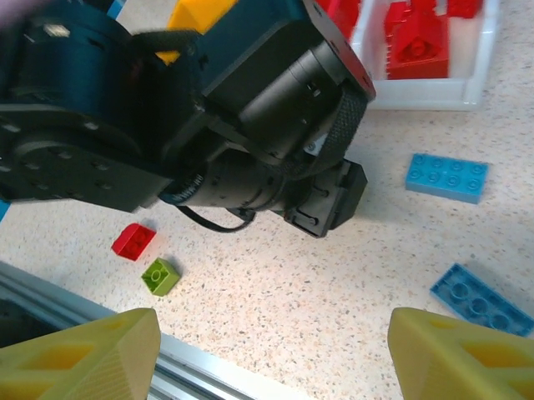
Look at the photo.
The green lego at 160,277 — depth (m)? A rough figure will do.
0.38 m.

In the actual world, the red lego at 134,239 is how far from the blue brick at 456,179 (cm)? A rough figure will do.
My estimate is 37 cm.

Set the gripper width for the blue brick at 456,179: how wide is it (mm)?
My estimate is 36 mm.

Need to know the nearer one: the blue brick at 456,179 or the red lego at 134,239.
The blue brick is closer to the camera.

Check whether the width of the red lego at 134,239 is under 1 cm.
No.

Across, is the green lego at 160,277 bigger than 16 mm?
Yes.

